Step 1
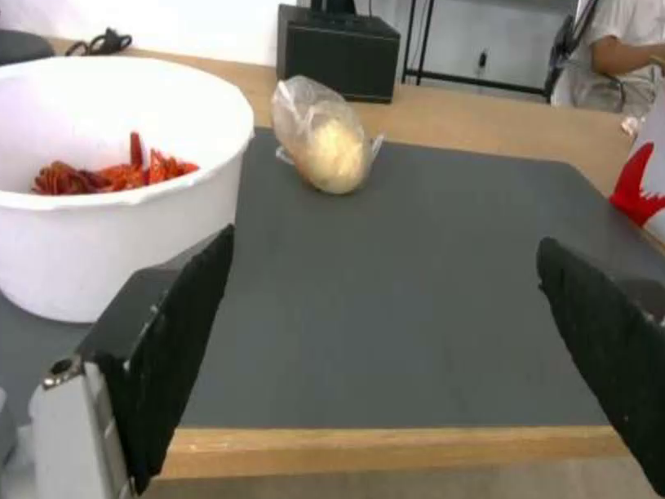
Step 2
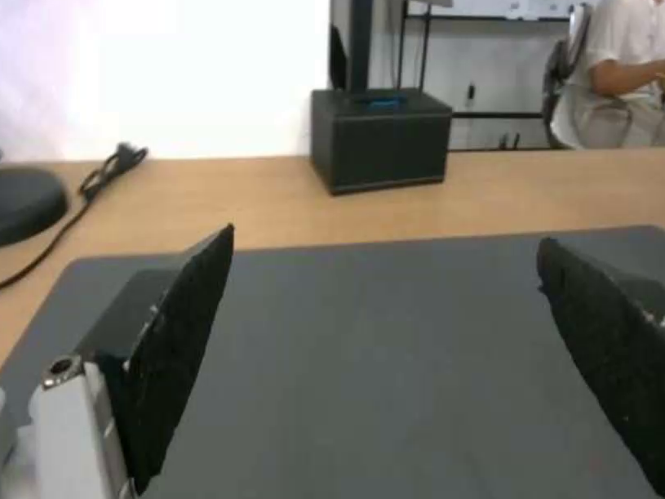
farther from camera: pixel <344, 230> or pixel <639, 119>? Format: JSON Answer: {"answer": "pixel <639, 119>"}
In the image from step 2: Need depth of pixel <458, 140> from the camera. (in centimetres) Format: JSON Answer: {"answer_cm": 350.5}
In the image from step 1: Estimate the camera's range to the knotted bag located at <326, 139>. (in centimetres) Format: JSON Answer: {"answer_cm": 44.1}
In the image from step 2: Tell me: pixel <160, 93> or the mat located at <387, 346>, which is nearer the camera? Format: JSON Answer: {"answer": "mat located at <387, 346>"}
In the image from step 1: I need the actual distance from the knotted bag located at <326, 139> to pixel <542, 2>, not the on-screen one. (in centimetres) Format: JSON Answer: {"answer_cm": 366.4}
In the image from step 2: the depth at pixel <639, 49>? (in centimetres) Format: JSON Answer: {"answer_cm": 193.2}
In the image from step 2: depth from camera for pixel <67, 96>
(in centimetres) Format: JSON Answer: {"answer_cm": 63.0}
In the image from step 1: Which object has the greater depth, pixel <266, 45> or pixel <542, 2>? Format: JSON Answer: {"answer": "pixel <542, 2>"}
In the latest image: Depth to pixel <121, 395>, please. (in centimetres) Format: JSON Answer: {"answer_cm": 8.2}
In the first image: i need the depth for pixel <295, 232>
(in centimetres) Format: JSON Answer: {"answer_cm": 41.3}
